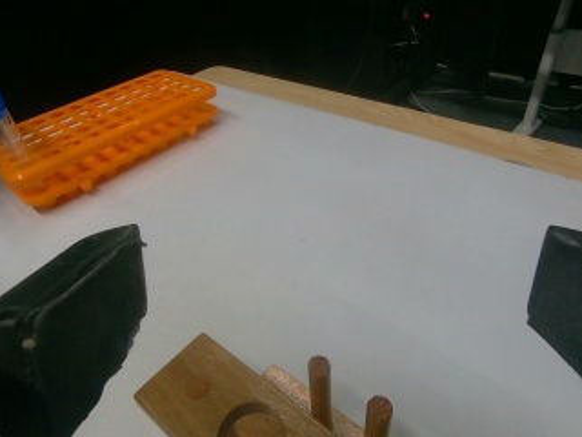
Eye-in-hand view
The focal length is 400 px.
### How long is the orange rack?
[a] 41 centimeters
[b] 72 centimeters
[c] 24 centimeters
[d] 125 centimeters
c

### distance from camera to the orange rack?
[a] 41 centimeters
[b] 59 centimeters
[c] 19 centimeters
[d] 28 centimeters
a

